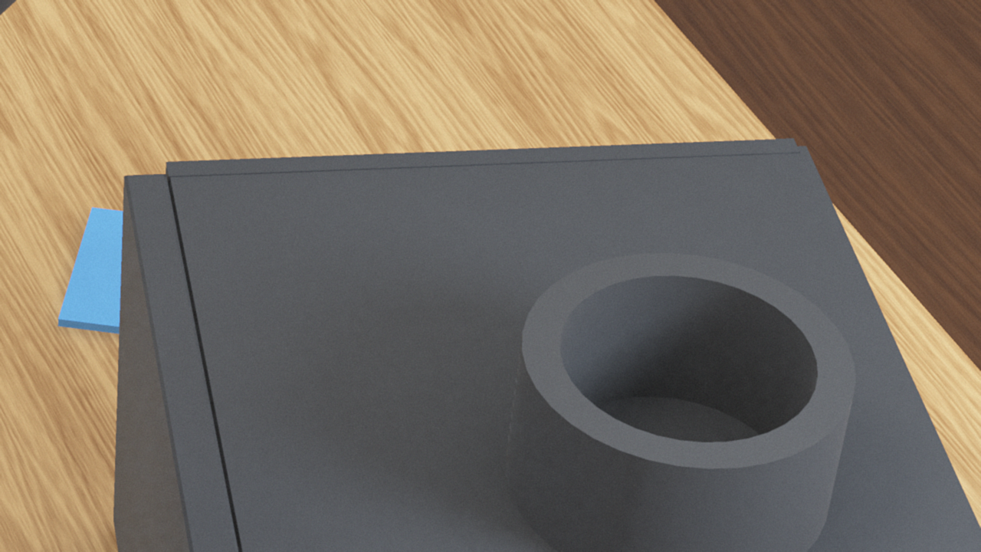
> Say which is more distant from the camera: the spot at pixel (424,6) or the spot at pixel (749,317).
The spot at pixel (424,6).
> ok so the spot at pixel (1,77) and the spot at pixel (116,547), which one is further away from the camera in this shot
The spot at pixel (1,77).
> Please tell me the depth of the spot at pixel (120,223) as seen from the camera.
Approximately 1.275 m.
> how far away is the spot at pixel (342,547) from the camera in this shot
Approximately 0.912 m.
